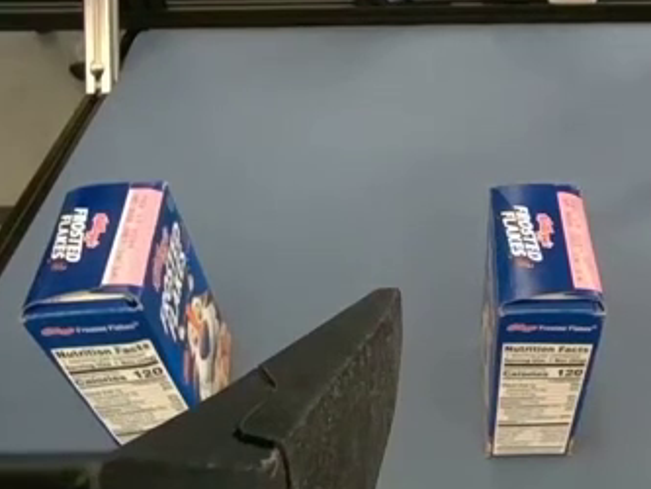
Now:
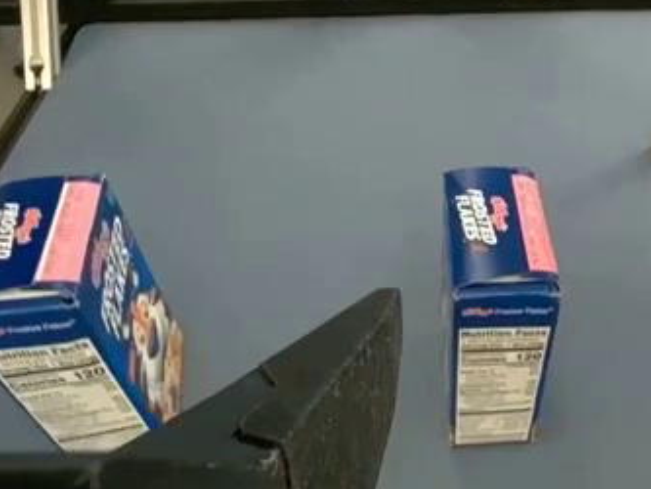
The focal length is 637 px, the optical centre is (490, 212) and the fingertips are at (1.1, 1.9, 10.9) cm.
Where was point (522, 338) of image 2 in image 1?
[565, 354]
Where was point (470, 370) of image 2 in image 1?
[511, 384]
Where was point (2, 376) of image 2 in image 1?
[69, 372]
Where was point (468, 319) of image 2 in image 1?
[511, 334]
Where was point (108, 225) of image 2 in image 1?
[168, 231]
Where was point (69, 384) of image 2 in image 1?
[129, 382]
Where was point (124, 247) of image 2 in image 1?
[181, 251]
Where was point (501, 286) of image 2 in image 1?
[545, 303]
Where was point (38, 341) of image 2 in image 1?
[103, 340]
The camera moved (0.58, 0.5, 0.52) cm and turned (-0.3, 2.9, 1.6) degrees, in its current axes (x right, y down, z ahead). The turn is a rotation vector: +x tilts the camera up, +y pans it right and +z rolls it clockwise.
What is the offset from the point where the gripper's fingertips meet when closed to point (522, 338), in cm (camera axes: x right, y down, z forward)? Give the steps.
Match in image 1: (565, 354)
Lens distortion: small
Without the rotation = (565, 354) rotated by (0.3, -2.9, -1.6) degrees = (536, 348)
Parallax in x = 536 - 522 = 14 px
Pixels from centre = 536 - 490 = 46 px
Depth = (focal length * move right - pixels from centre * move ahead) / parallax = (637 * 0.58 - 46 * 0.52) / 14 = (369.46 - 23.92) / 14 = 345.54 / 14 = 24.7 cm
Right of the camera = (x - centre x) * depth / focal length = (522 - 490) * 24.7 / 637 = 1.2 cm
Down from the camera = (y - centre y) * depth / focal length = (338 - 212) * 24.7 / 637 = 4.9 cm
Offset = (right, down, depth) - fingertips = (1.2, 4.9, 24.7) - (1.1, 1.9, 10.9) = (0.1, 3.0, 13.8) cm
Between the fingers? no
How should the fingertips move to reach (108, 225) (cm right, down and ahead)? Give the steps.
Match in image 1: (168, 231)
Lens distortion: small, but the shift is too small to rely on once the turn is undone
Depth: about 26.8 cm
Right of the camera: about -16.3 cm
Down from the camera: about 0.6 cm
Offset = (right, down, depth) - fingertips = (-16.3, 0.6, 26.8) - (1.1, 1.9, 10.9) = (-17.4, -1.3, 15.9) cm
Between the fingers? no
